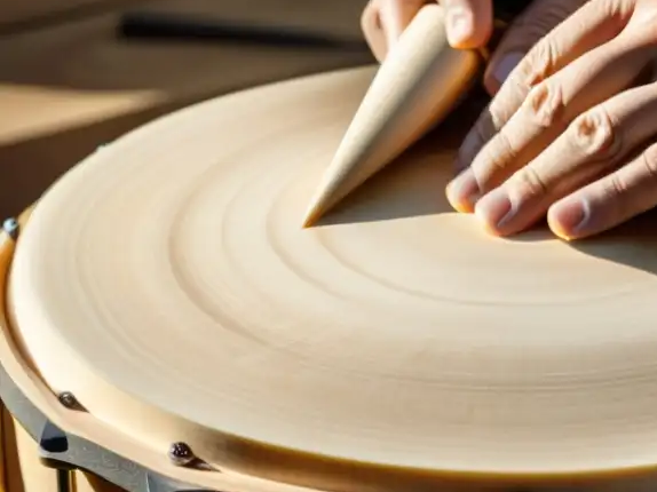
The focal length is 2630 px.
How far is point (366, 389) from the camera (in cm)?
77.0
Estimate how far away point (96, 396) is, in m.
0.783
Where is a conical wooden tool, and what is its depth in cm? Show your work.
Pixel: (397, 106)
Edge pixels: (306, 225), (446, 36)
Apparent size = sqrt((446 - 306)**2 + (225 - 36)**2) = 235 px
Real size ~ 8.0 cm
Depth = focal length * real size / apparent size = 2630 * 8.0 / 235 = 89.5 cm
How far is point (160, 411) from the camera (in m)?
0.766
